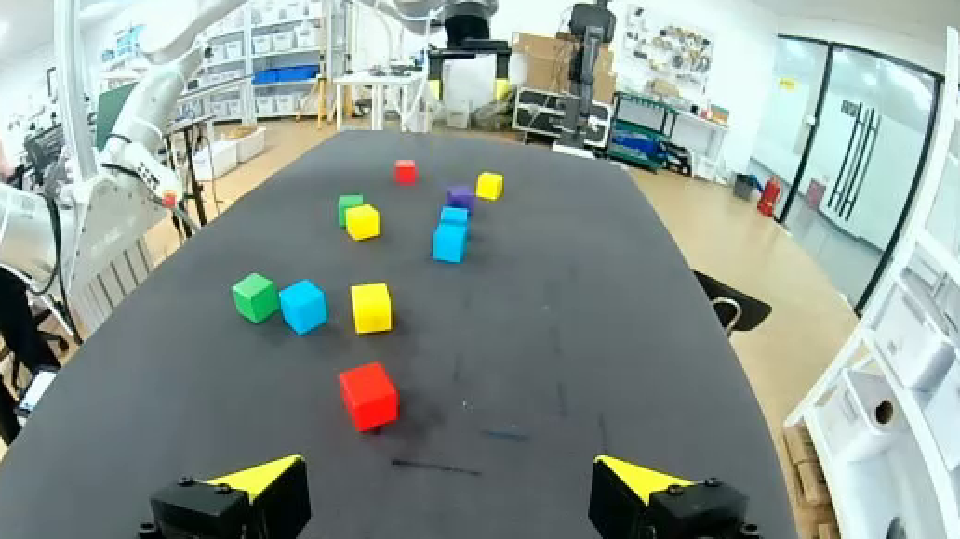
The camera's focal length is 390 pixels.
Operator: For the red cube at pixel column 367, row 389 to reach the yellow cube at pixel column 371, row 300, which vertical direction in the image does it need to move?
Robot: up
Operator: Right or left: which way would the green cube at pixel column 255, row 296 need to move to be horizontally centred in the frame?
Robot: right
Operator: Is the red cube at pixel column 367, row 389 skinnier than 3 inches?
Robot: yes
